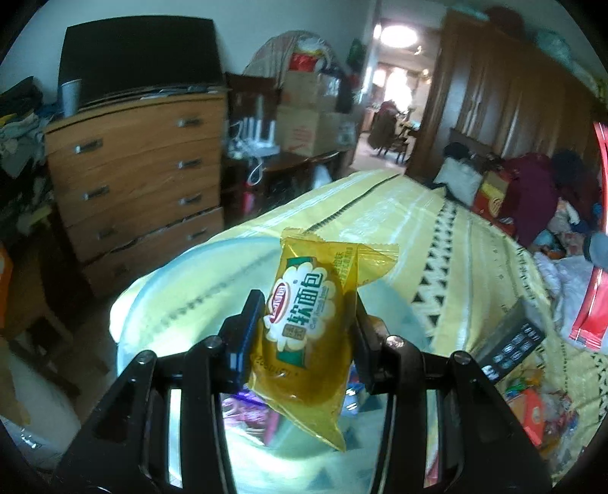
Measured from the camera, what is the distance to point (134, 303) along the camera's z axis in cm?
31.5

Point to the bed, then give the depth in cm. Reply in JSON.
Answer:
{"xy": [399, 216], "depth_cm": 76.5}

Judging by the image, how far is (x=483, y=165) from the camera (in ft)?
4.225

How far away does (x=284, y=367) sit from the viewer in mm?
84

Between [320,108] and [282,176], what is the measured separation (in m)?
0.563

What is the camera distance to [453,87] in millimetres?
1326

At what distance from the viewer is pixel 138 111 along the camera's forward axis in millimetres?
561

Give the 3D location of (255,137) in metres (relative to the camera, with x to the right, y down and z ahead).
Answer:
(-0.261, -0.600, 1.232)

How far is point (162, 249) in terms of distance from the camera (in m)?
0.937

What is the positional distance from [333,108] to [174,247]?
144.0 cm

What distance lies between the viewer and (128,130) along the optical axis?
0.569 meters

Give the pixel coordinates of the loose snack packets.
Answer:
(532, 410)

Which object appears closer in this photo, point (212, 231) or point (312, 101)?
point (212, 231)

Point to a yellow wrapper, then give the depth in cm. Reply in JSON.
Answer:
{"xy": [304, 334], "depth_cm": 8.6}

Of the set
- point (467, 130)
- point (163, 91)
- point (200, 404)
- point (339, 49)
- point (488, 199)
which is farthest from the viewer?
point (339, 49)

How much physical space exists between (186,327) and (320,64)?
1776 mm

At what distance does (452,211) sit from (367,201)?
0.513m

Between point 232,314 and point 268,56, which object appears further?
point 268,56

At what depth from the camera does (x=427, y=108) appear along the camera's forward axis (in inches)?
61.87

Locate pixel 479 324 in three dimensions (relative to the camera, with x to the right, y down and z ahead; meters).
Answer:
(0.451, 0.207, 0.431)
